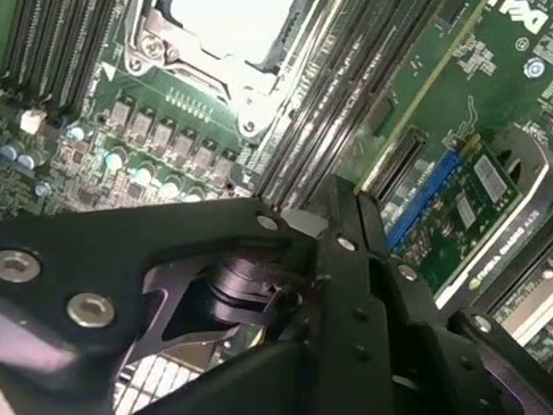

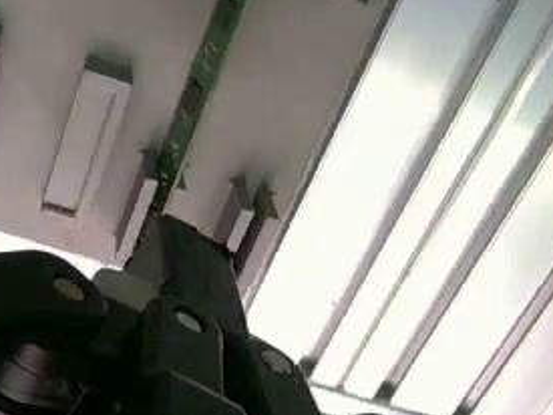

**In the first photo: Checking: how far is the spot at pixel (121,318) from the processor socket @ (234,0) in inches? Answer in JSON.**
{"value_in": 6.7}

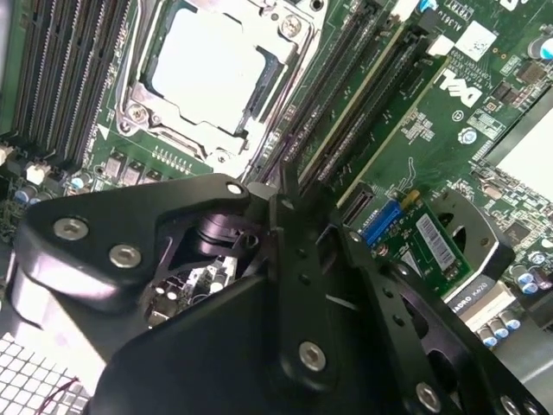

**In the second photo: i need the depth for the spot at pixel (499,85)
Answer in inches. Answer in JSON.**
{"value_in": 12.4}

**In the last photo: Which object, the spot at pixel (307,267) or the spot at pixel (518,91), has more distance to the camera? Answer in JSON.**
{"value": "spot at pixel (518,91)"}

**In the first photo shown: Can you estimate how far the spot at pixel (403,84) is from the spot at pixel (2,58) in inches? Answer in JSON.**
{"value_in": 7.0}

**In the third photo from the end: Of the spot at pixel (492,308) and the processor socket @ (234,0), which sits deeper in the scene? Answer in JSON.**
{"value": "spot at pixel (492,308)"}

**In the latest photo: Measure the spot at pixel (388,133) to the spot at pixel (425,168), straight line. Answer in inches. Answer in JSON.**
{"value_in": 1.8}

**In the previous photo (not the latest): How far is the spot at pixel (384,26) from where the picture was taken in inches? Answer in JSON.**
{"value_in": 11.7}

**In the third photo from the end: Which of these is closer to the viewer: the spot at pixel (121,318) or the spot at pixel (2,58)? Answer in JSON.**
{"value": "spot at pixel (121,318)"}

